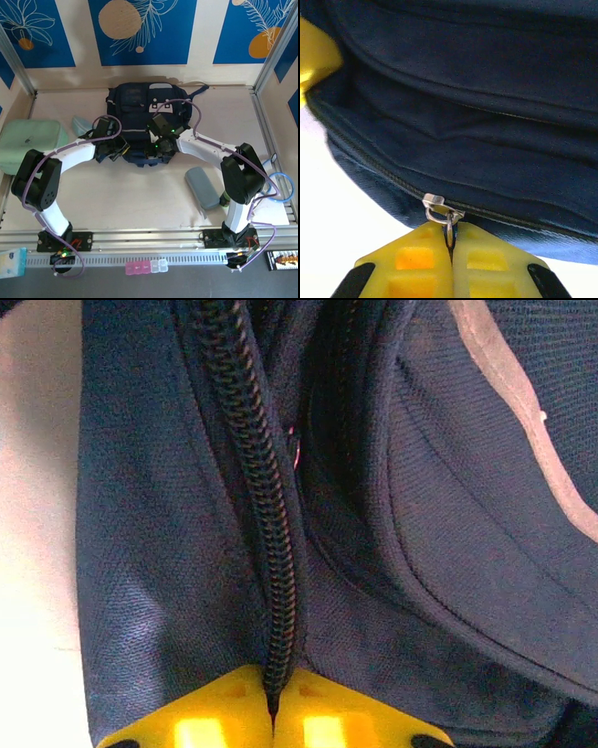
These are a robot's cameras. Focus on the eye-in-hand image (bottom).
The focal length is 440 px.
**Tell me if the tool tip is pointed at the black zipper track @ [262, 486] with no more than 2.2 cm of miss.
[A] No [B] Yes**
[A]

**Forward gap along the tool axis between gripper tips and the black zipper track @ [262, 486], in centimetres?**
0.6 cm

